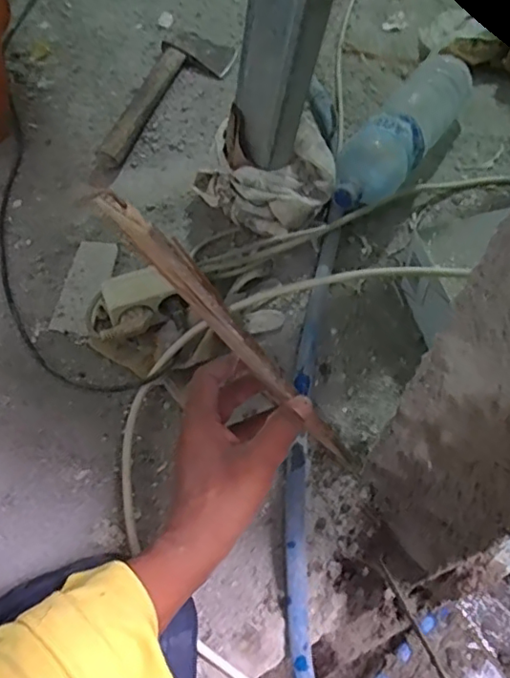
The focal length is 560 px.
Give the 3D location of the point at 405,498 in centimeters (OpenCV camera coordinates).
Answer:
(12.4, 13.2, 46.6)

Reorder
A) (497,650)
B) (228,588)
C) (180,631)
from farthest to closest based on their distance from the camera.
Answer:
(497,650) > (228,588) > (180,631)

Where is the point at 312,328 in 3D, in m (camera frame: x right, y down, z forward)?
(0.065, -0.012, 0.634)

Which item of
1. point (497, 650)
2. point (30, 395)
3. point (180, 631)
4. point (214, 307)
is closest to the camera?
point (214, 307)

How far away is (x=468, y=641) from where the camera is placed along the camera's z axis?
32.01 inches

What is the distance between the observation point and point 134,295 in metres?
0.596

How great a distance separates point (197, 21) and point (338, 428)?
2.545 feet

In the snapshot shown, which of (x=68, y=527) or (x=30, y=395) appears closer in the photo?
(x=68, y=527)

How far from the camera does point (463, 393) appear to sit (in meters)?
0.323

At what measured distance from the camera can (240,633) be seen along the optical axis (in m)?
0.509

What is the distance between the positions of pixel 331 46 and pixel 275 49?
466 millimetres

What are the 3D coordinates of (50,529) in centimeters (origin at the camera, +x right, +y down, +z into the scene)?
(-19.9, 18.5, 54.5)

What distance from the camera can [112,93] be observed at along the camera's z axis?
33.56 inches

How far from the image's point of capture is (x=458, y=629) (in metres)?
0.817

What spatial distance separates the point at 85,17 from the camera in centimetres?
94.8

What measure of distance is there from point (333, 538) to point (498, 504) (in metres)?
0.237

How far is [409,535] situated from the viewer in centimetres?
49.4

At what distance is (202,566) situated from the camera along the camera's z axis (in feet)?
1.229

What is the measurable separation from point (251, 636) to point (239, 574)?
5.4cm

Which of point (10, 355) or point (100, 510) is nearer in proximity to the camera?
point (100, 510)

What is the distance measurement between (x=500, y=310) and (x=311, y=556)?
360 millimetres

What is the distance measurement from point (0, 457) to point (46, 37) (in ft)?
2.334

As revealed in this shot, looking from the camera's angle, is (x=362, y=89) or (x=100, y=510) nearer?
(x=100, y=510)
